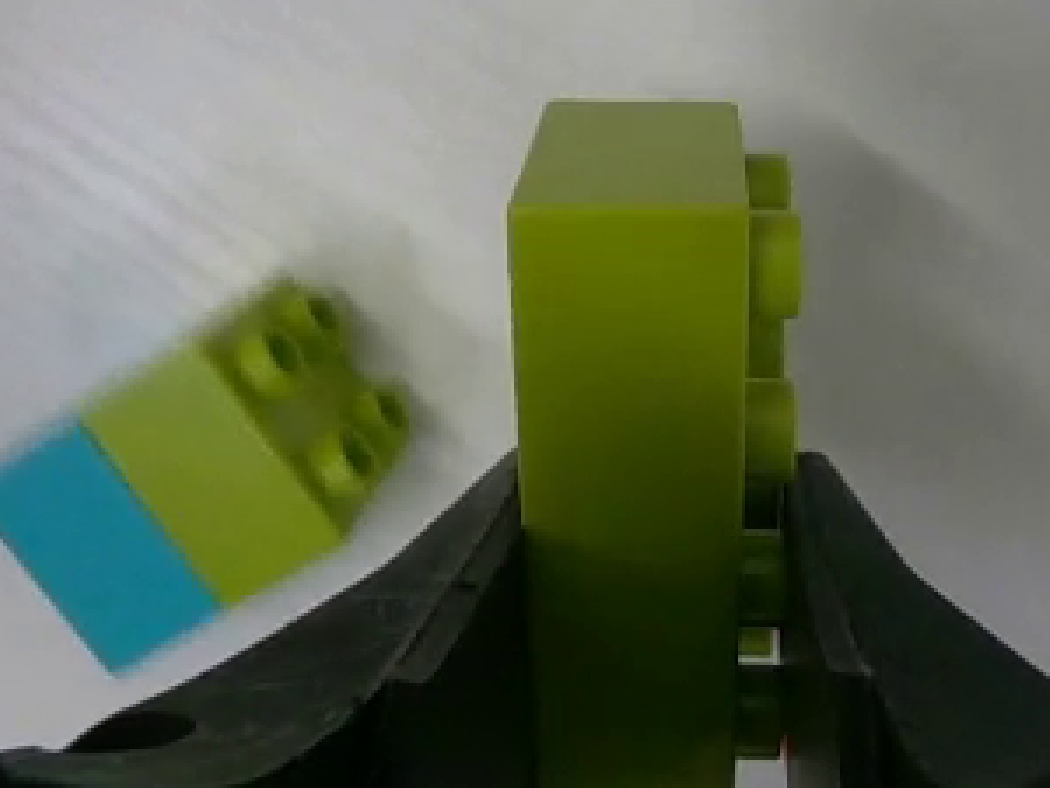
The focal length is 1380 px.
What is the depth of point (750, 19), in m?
0.176
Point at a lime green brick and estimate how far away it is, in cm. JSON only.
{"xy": [250, 436], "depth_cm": 16.3}
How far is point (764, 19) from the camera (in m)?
0.176
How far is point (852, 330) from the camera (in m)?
0.188
